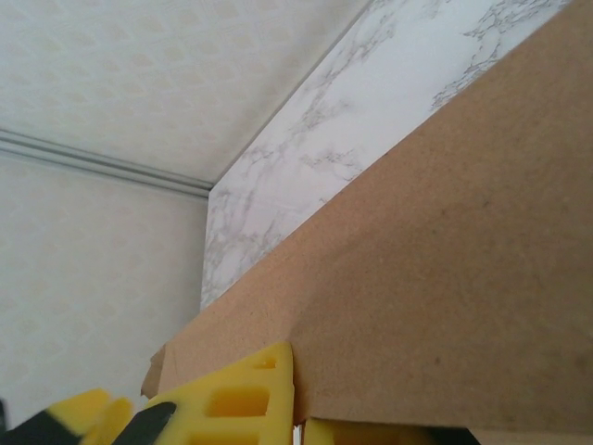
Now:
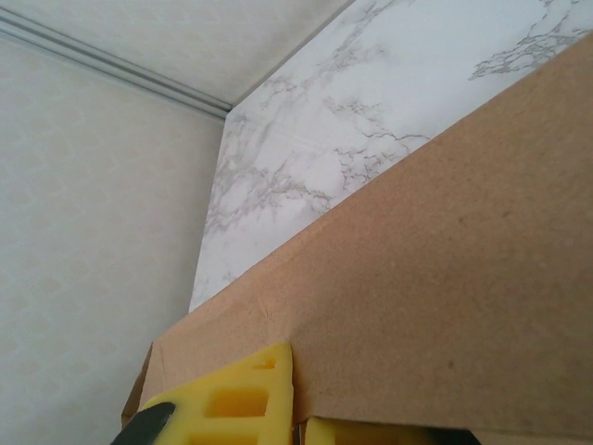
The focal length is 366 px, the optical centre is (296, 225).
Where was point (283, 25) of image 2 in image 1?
[252, 102]
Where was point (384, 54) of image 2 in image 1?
[348, 107]
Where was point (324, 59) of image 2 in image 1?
[295, 123]
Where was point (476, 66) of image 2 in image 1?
[434, 98]
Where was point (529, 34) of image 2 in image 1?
[472, 64]
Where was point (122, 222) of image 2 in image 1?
[115, 313]
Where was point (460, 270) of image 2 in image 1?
moved
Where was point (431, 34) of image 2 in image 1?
[387, 82]
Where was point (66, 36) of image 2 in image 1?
[50, 143]
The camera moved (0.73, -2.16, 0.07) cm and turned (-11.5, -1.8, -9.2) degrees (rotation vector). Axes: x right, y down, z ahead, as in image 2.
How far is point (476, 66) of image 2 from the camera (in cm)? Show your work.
In image 1: (434, 98)
Lens distortion: small
With the camera's turn undone = (434, 98) rotated by (11.5, 1.8, 9.2) degrees = (488, 35)
Disparity in y = 35 − 66 = -31 px
Pixels from centre = 35 − 225 = -190 px
Depth = (focal length × move down − pixels from centre × move ahead) ÷ disparity = (366 × (-2.16) − (-190) × 0.07) ÷ (-31) = (-790.56 − (-13.3)) ÷ (-31) = -777.26 ÷ (-31) = 25.1 cm
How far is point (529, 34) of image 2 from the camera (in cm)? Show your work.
In image 1: (472, 64)
Lens distortion: small
With the camera's turn undone = (472, 64) rotated by (11.5, 1.8, 9.2) degrees = (540, 0)
Disparity in y = 0 − 34 = -34 px
Pixels from centre = 0 − 225 = -225 px
Depth = (focal length × move down − pixels from centre × move ahead) ÷ disparity = (366 × (-2.16) − (-225) × 0.07) ÷ (-34) = (-790.56 − (-15.75)) ÷ (-34) = -774.81 ÷ (-34) = 22.8 cm
